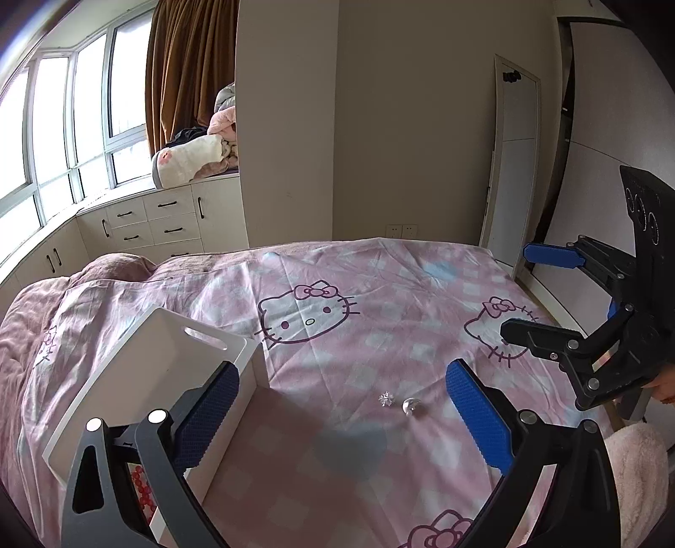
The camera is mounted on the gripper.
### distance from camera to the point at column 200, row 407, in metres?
0.076 m.

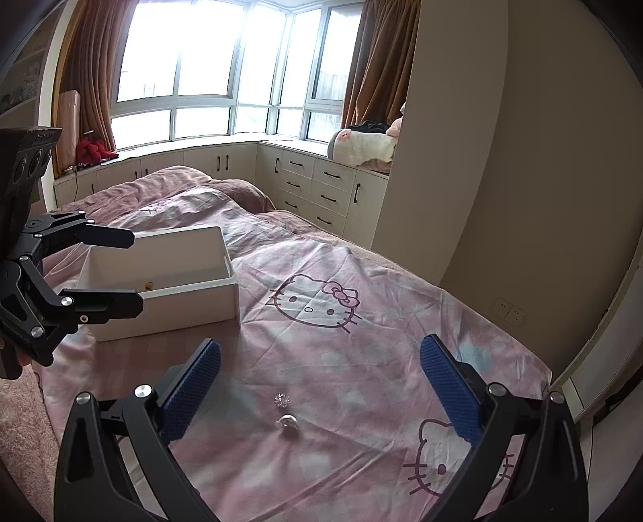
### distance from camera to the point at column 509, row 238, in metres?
0.785 m.

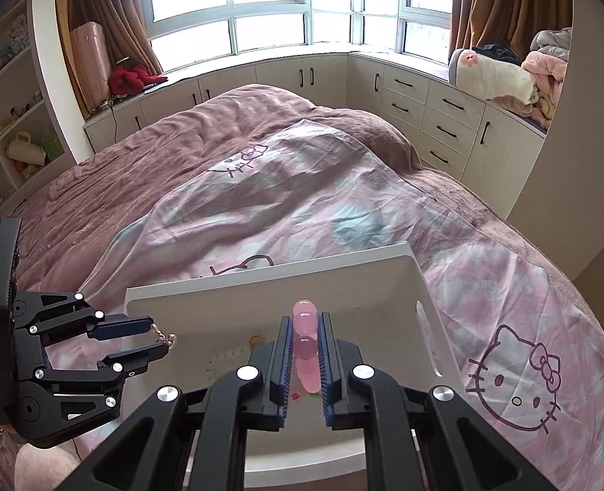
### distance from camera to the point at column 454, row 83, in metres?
0.933 m.

